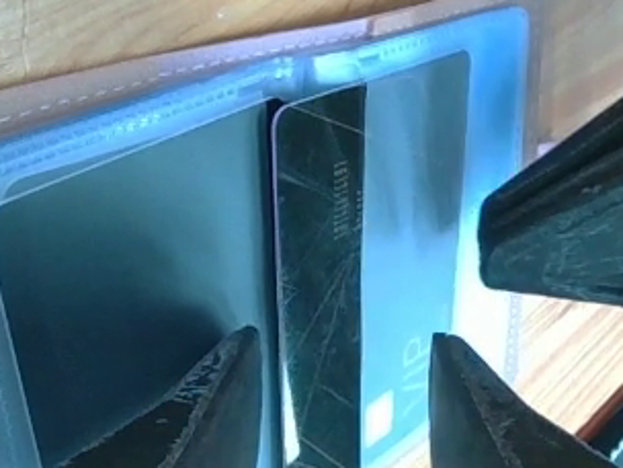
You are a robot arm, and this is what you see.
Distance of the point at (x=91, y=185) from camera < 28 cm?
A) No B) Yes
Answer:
B) Yes
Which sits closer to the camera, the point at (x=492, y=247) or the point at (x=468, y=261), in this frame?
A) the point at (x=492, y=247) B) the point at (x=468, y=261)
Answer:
A) the point at (x=492, y=247)
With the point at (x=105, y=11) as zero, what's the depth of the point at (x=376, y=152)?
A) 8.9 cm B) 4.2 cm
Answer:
B) 4.2 cm
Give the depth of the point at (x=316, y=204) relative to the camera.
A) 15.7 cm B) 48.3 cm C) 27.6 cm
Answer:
A) 15.7 cm
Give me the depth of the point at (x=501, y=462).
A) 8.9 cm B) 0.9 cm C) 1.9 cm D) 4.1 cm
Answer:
A) 8.9 cm
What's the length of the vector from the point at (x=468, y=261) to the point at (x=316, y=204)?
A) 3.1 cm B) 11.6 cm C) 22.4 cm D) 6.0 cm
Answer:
D) 6.0 cm
